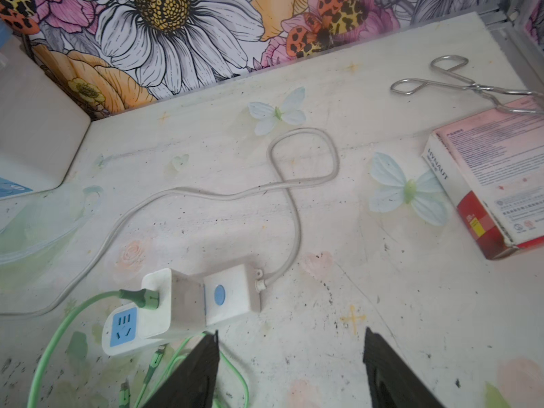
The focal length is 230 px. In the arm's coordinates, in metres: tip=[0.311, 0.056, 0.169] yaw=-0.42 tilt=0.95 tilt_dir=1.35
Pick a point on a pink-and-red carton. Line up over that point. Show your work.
Pink-and-red carton: at (523, 176)
Spot straight below the gripper: (335, 338)
Gap right in the picture ≈ 0.190 m
Gap up in the picture ≈ 0.130 m
Picture right, in the arm's axes = (cos(yaw), sin(yaw)) = (cos(-0.42), sin(-0.42)) = (0.913, -0.408)
Picture up, in the arm's axes = (-sin(yaw), cos(yaw)) = (0.408, 0.913)
Move = gap right × picture right + gap up × picture up = 0.190 × (0.913, -0.408) + 0.130 × (0.408, 0.913) = (0.227, 0.041) m
Goal = tip + move = (0.311, 0.056) + (0.227, 0.041) = (0.538, 0.097) m
Distance to move = √(0.227² + 0.041²) = 0.231 m
Already lined up (within 0.02 m)? 0.231 ≥ 0.02, so no
